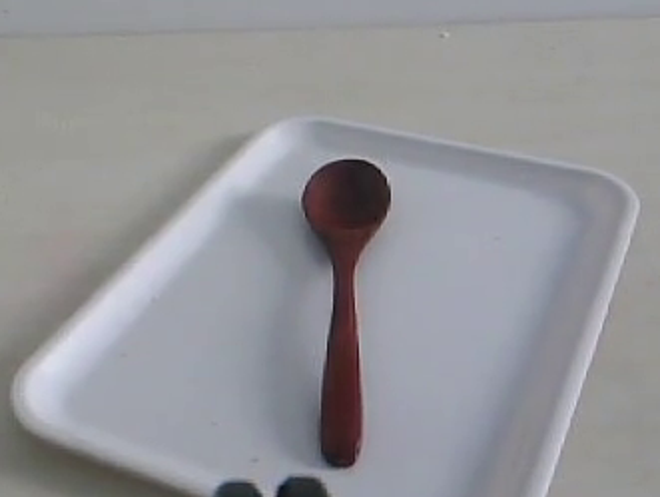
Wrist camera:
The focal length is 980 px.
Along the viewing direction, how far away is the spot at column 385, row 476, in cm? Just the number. 34.2
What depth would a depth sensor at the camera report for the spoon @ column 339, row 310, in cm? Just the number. 40.8
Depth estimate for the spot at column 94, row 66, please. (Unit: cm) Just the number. 61.8
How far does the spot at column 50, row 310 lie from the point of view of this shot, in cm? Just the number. 41.7
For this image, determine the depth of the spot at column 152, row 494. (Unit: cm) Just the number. 33.4
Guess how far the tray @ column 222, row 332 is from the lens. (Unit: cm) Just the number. 40.5
